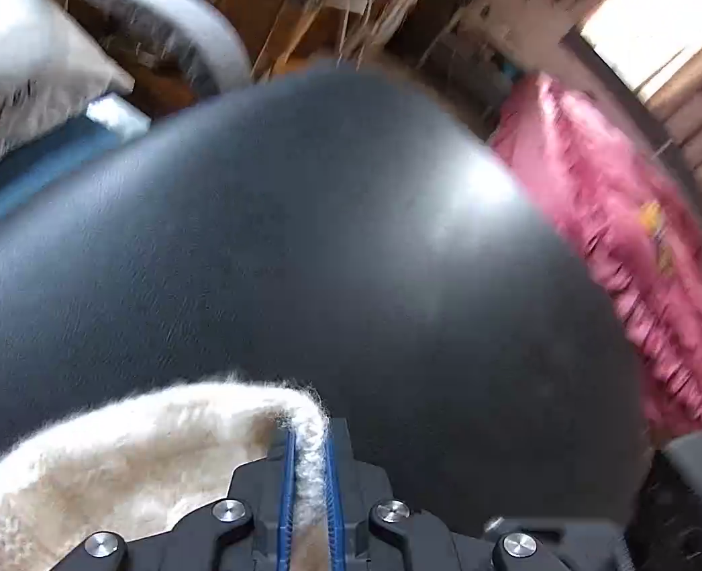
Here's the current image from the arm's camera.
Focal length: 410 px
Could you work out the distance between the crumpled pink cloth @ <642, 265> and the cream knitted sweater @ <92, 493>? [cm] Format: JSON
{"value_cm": 100.2}
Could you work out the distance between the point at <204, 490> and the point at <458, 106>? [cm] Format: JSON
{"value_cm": 226.3}
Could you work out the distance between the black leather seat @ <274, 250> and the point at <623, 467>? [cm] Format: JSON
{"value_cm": 39.0}
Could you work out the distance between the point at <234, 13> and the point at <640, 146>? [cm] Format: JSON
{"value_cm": 245.8}
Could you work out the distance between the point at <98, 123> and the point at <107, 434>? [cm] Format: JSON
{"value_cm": 45.0}
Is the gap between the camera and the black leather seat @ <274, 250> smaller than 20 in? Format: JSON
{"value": true}
